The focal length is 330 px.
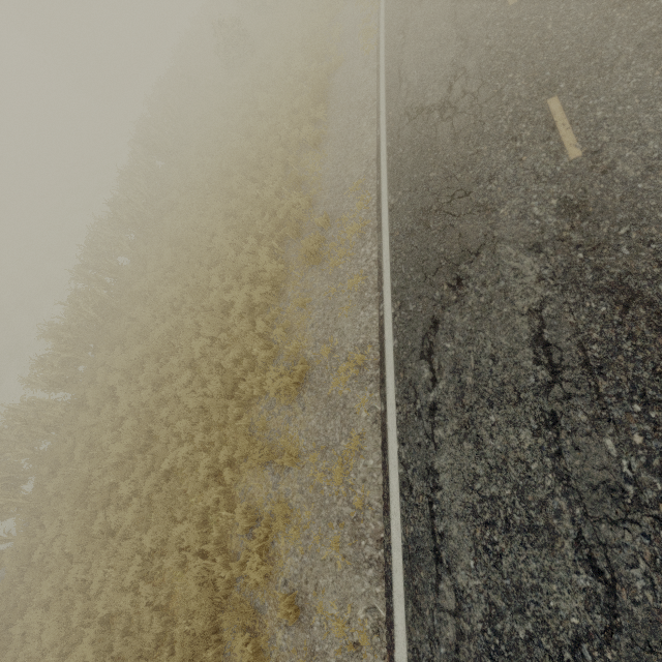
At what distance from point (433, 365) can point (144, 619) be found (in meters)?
7.82

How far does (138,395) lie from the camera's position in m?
10.4

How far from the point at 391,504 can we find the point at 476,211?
5.52 m

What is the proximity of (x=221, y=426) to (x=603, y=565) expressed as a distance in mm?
7526

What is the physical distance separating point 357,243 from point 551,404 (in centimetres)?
545

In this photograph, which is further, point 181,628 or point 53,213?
point 53,213

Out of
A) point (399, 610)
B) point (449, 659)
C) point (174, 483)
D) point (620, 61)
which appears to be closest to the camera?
point (449, 659)

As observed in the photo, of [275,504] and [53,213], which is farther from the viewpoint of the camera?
[53,213]

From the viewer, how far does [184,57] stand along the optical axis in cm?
2495

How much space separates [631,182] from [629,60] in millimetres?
2849

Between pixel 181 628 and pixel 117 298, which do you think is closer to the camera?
pixel 181 628

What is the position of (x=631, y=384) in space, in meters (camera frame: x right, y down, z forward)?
(3.75, 0.66, 4.13)

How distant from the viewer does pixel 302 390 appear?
7.28m

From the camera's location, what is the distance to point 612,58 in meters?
6.18

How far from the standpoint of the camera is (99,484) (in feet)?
31.5

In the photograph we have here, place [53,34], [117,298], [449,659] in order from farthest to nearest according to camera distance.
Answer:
[53,34]
[117,298]
[449,659]

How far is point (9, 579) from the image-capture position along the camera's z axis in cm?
1086

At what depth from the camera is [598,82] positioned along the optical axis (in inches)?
242

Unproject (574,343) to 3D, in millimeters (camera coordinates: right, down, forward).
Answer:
(3415, 181, 4641)

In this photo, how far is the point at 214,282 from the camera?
429 inches

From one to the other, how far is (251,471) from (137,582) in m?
3.79

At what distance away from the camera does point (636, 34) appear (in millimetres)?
6129
